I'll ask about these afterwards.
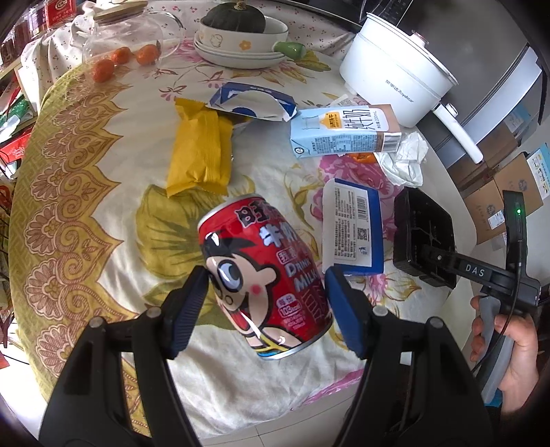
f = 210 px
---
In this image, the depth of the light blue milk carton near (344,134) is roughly 0.189 meters.
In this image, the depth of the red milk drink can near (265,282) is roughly 0.096 meters.
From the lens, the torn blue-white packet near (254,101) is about 0.208 meters away.
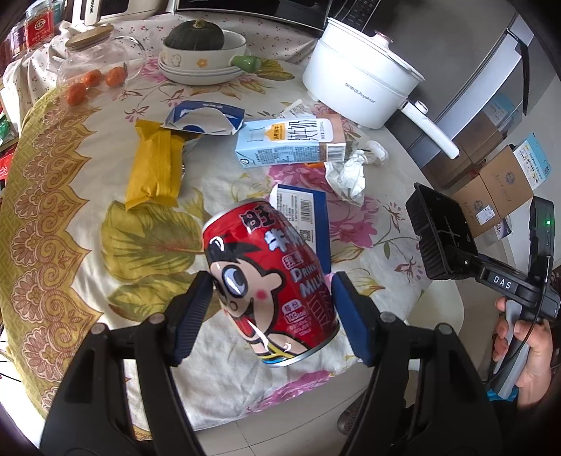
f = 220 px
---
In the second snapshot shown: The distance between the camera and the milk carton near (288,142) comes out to 0.214 meters.
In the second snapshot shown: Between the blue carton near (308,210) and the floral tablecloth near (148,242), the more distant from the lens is the blue carton.
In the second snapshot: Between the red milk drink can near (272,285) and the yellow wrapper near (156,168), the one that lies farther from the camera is the yellow wrapper.
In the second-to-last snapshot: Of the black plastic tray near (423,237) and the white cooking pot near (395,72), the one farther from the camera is the white cooking pot.
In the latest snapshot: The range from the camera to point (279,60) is 0.448 meters.
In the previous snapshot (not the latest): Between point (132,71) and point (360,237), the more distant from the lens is point (132,71).
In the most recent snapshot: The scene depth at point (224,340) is 0.160 meters.
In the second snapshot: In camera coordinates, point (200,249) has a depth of 0.193 meters.
